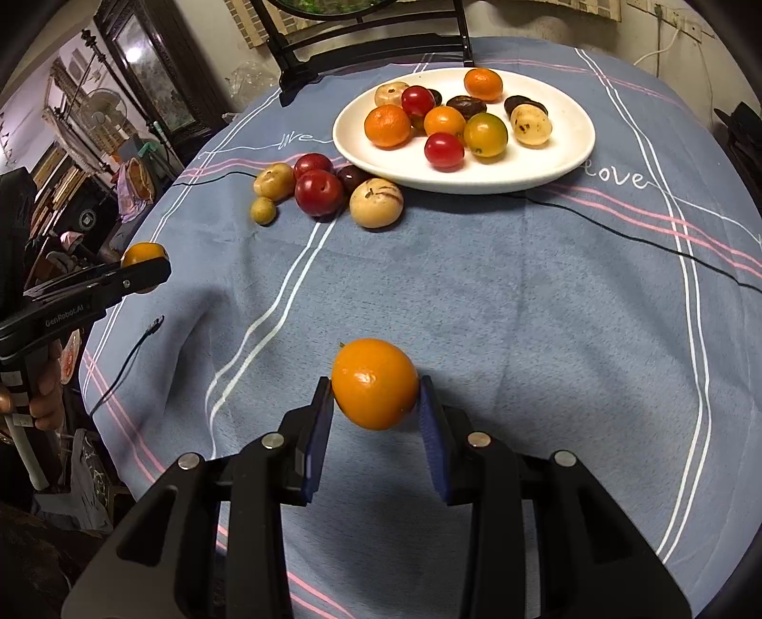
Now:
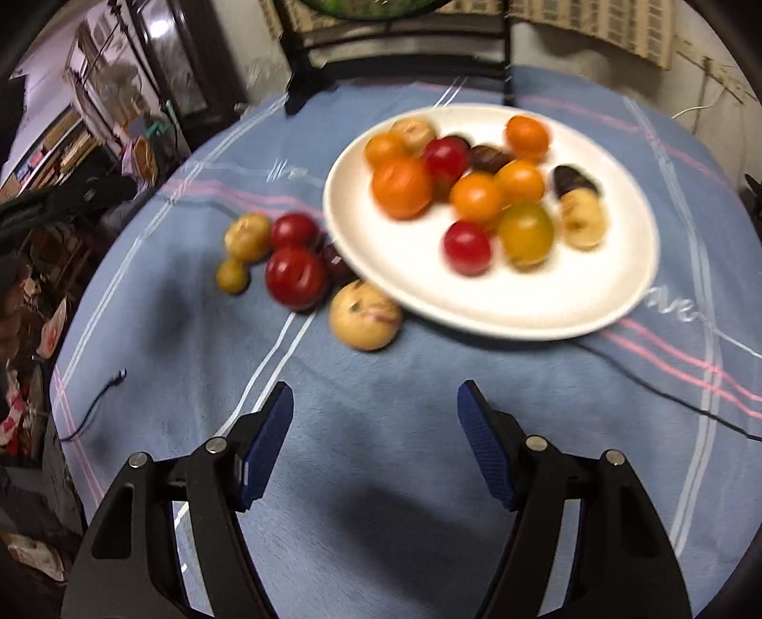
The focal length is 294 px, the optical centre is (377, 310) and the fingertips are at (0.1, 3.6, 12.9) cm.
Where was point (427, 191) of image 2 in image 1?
[408, 126]
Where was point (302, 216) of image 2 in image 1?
[317, 154]
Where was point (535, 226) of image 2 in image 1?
[491, 128]
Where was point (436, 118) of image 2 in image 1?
[409, 82]
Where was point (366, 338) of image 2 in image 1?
[380, 213]
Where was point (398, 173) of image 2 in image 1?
[384, 115]
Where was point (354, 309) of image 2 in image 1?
[368, 195]
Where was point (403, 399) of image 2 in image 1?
[414, 256]
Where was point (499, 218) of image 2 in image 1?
[464, 129]
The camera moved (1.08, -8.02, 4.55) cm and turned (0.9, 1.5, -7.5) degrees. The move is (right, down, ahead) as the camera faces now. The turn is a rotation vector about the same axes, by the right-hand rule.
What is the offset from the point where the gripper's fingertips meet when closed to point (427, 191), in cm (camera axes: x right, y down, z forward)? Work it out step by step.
Match in image 1: (408, 126)
Lens distortion: too large to triangulate
Estimated depth ~ 18.5 cm
Right of the camera ~ 3.4 cm
Down from the camera ~ -8.1 cm
From the fingertips = (right, down, depth) - fingertips = (3.4, -8.1, 18.5) - (0.1, 3.6, 12.9) = (3.3, -11.7, 5.6) cm
Between the fingers? no
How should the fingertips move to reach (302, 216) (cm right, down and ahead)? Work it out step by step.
Match in image 1: (317, 154)
Lens distortion: too large to triangulate
Estimated depth ~ 19.7 cm
Right of the camera ~ -5.3 cm
Down from the camera ~ -6.7 cm
From the fingertips = (right, down, depth) - fingertips = (-5.3, -6.7, 19.7) - (0.1, 3.6, 12.9) = (-5.4, -10.3, 6.8) cm
Between the fingers? no
